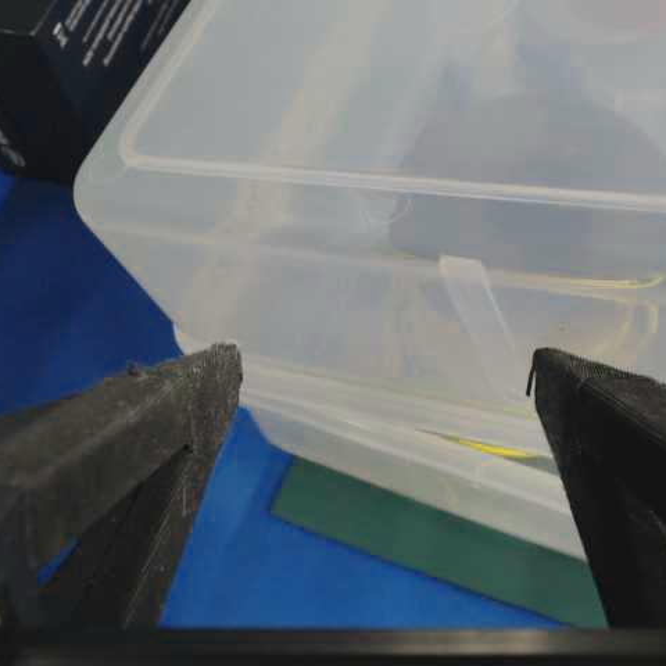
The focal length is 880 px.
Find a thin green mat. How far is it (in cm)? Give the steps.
Location: (433, 533)
Edge pixels: (433, 576), (454, 516)
Size in pixels = sqrt((454 - 433)**2 + (576 - 516)**2) = 64 px
Physical size ~ 2.2 cm
Distance from the camera = focal length * physical size / size in pixels = 880 * 2.2 / 64 = 30.3 cm
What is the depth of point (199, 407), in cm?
14.2
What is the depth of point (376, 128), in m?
0.355
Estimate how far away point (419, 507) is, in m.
0.312
